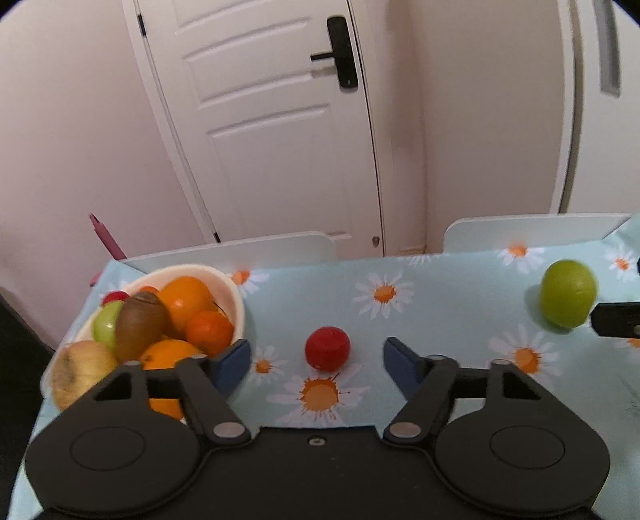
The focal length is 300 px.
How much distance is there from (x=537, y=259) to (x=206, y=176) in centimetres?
123.3

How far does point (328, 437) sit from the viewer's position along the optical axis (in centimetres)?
6.0

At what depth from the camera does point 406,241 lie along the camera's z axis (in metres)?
1.326

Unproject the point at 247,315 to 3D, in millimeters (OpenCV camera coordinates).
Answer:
(-64, 36, 268)

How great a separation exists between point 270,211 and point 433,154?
71.7 centimetres

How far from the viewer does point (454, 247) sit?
0.880 ft

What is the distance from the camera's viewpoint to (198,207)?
1.270 meters

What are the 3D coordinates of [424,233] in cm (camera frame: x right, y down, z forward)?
(48.3, -19.7, 128.3)

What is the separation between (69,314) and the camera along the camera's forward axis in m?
0.608

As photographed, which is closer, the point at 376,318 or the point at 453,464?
the point at 453,464

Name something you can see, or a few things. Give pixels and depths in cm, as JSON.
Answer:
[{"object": "cream bowl", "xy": [236, 297], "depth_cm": 23.5}, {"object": "small red fruit", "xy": [327, 348], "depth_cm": 19.9}, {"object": "pink handle", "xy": [106, 236], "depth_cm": 41.9}, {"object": "white door", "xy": [272, 120], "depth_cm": 100.6}]

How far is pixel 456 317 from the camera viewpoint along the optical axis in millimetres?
219

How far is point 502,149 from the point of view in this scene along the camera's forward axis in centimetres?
41.2

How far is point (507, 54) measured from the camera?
0.283 meters

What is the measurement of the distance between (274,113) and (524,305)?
3.456ft

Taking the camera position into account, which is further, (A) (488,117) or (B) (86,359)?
(A) (488,117)

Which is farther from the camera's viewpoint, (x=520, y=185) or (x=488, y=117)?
(x=488, y=117)

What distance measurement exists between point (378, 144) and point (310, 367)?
102.1cm
